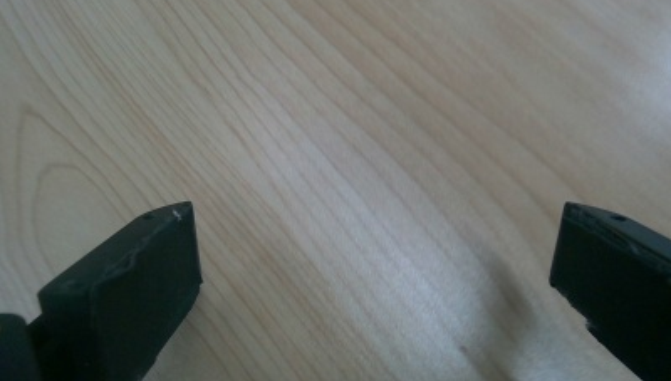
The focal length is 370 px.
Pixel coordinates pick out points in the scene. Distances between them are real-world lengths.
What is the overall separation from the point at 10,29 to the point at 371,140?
6.23 inches

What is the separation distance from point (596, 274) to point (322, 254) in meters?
0.070

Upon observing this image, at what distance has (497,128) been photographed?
0.134 m

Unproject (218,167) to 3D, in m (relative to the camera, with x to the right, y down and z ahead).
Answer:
(-0.040, -0.008, 0.126)

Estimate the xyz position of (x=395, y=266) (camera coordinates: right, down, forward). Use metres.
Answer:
(0.018, 0.023, 0.111)

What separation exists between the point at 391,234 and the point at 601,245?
0.057m

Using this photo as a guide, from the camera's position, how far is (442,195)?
0.122 m

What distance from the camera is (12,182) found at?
12.3 cm

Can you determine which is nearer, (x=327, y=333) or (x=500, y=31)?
(x=327, y=333)

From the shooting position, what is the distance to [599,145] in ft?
0.431

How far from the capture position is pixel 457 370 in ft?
0.324

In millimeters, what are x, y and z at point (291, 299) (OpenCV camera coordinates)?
(-13, 32, 107)

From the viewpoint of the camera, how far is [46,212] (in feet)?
0.389

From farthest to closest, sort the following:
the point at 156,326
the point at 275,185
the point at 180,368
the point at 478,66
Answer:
1. the point at 478,66
2. the point at 275,185
3. the point at 180,368
4. the point at 156,326

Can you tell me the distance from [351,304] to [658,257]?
71 millimetres

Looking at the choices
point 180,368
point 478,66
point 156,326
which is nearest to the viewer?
point 156,326

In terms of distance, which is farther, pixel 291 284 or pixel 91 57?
pixel 91 57

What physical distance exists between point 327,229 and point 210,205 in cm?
3.9

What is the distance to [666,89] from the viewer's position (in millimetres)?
143

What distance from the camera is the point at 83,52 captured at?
0.149m

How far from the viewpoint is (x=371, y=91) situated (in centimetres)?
14.2
